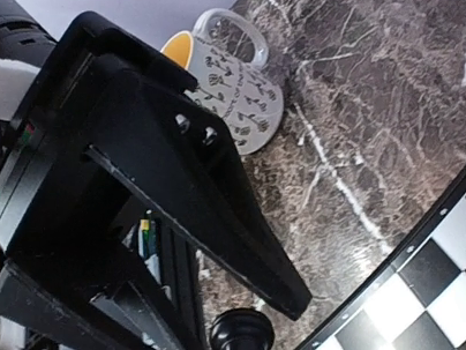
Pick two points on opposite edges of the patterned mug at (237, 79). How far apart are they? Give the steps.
Real span ≈ 12.4 cm
Endpoints: (193, 29), (278, 124)
Span in the image = sqrt((278 - 193)^2 + (124 - 29)^2) = 127 px
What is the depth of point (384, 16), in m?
0.322
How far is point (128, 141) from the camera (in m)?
0.096
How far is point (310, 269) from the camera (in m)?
0.311
